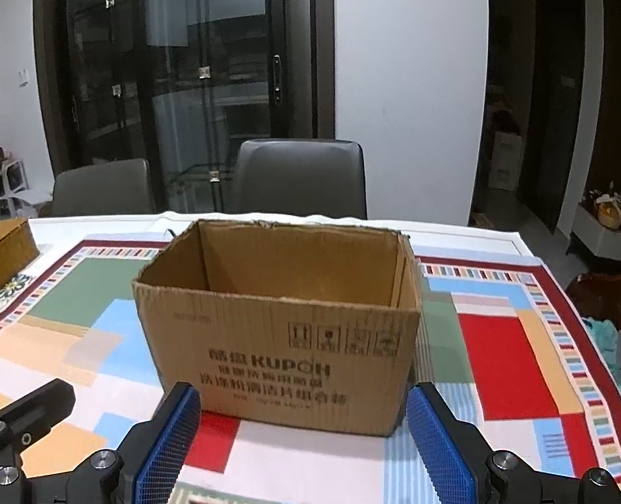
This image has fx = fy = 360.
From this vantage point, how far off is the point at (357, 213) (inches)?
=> 38.3 in
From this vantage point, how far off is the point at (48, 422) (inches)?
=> 4.1 in
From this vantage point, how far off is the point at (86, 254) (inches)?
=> 25.7 in
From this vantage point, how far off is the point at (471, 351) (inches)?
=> 16.0 in
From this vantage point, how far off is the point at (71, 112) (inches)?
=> 63.2 in
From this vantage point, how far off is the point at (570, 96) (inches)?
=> 80.7 in
